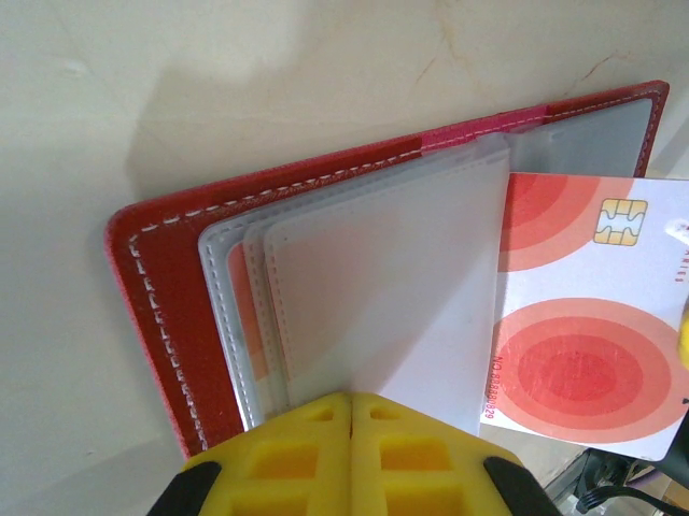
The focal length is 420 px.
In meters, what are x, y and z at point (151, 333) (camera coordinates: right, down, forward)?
(-0.030, 0.012, 0.066)

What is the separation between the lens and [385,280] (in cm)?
8.4

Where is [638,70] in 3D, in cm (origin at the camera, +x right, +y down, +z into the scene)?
(8.9, -5.6, 12.6)

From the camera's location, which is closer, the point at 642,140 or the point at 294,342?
the point at 294,342

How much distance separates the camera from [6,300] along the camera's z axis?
5.6 centimetres

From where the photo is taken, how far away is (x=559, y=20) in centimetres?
9.8

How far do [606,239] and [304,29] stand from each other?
76 mm

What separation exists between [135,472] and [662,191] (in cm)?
11.6

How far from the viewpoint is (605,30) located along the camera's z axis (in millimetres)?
109

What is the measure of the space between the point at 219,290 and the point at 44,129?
1.23 inches

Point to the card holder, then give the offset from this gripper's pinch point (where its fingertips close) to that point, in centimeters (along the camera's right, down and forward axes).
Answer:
[162, 280], offset (-2.9, -3.1, -3.0)

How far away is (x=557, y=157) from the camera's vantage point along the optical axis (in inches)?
4.10

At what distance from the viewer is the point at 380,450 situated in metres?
0.069

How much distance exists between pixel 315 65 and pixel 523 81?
57mm

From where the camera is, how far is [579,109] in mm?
112

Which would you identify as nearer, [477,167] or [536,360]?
[477,167]

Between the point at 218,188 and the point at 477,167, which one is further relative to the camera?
the point at 477,167

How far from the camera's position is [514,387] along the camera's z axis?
118 millimetres
